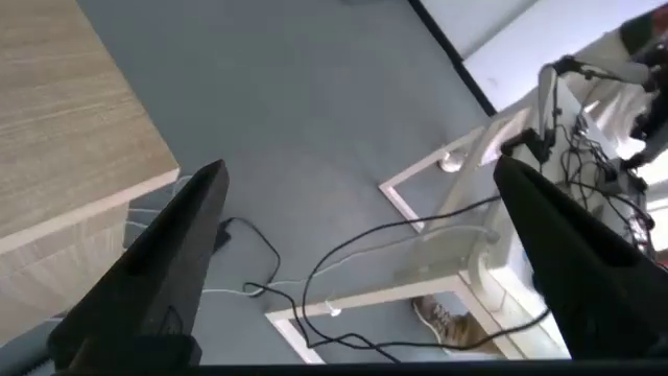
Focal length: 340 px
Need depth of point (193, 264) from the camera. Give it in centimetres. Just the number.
8.8

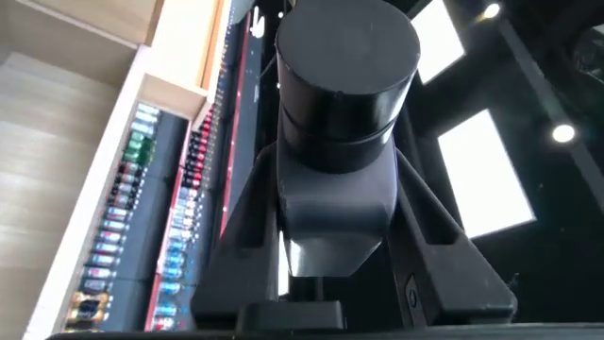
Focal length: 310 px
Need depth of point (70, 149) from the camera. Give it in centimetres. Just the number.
64.6

